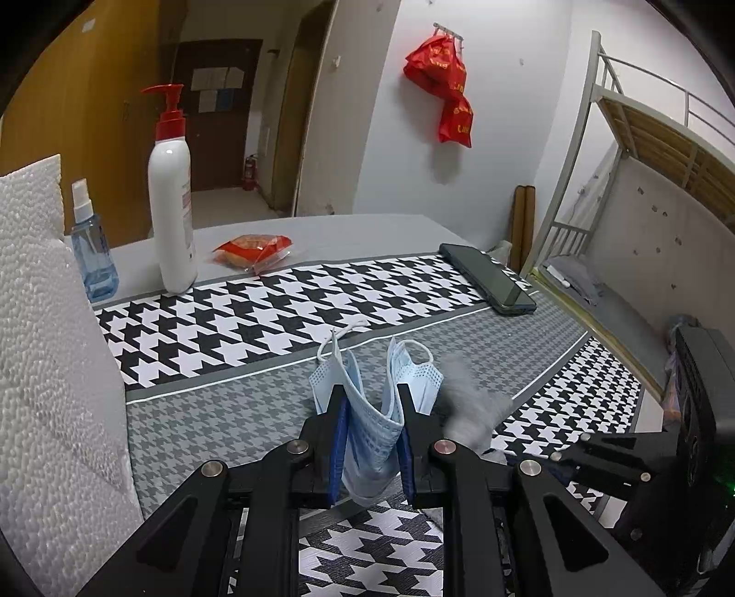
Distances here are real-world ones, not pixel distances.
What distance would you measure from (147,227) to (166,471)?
2575mm

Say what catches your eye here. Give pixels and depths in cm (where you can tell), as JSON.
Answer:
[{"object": "dark phone", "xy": [486, 279], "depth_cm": 34.6}, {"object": "blue spray bottle", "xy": [93, 252]}, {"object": "bunk bed", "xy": [649, 137]}, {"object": "sock", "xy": [468, 403], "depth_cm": 15.8}, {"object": "white pump bottle", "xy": [170, 211], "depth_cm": 18.1}, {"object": "red snack packet", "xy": [253, 245], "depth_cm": 27.8}]

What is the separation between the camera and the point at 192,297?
23.0cm

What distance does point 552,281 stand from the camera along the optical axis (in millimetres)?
1172

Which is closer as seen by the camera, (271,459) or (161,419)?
(271,459)

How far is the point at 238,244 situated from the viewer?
0.919ft

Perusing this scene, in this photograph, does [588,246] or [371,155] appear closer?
[371,155]

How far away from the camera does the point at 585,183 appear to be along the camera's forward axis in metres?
1.483

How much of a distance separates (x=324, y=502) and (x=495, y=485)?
48mm

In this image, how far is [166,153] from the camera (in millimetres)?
155

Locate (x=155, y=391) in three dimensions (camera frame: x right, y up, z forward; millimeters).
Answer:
(-147, -49, 148)

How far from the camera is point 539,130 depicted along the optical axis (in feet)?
4.914

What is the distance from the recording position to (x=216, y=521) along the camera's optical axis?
49 mm

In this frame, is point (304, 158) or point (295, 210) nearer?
point (304, 158)

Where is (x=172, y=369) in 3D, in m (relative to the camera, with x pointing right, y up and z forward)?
(-0.142, -0.036, 0.166)

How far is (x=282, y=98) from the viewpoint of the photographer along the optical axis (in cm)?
188.8

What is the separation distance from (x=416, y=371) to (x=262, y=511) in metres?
0.110

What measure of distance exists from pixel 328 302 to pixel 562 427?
0.796ft
